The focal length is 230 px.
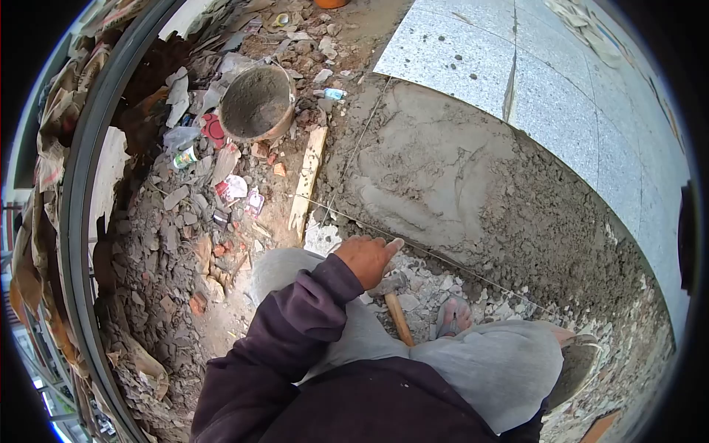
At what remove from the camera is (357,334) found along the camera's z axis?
1.191 ft

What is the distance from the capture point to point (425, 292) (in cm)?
57.2

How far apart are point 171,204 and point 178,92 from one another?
465 millimetres

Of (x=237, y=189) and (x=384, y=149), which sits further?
(x=237, y=189)

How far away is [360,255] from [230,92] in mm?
651

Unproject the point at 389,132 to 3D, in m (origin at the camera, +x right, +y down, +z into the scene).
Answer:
(0.101, -0.266, 0.522)

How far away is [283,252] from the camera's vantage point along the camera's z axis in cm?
32.9

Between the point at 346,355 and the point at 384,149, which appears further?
the point at 384,149

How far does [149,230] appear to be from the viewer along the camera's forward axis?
64.8 cm

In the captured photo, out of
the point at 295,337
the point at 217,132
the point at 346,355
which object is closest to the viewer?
the point at 295,337

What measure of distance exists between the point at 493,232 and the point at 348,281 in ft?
1.367

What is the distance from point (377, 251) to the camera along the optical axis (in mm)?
307

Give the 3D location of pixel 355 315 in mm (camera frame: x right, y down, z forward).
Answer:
(11, 131, 370)

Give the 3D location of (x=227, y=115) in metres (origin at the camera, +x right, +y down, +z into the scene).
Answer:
(-0.377, -0.381, 0.555)

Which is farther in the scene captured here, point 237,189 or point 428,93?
point 237,189

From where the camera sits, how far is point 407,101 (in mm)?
508

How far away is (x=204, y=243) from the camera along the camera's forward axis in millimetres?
765

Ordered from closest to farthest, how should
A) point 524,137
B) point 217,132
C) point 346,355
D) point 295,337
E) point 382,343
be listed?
point 295,337 → point 346,355 → point 382,343 → point 524,137 → point 217,132

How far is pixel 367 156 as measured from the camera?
1.747 feet

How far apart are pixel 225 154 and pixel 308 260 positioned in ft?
2.011

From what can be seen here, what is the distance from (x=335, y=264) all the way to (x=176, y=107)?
0.912 m

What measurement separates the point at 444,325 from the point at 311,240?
452mm

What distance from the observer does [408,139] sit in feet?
1.682
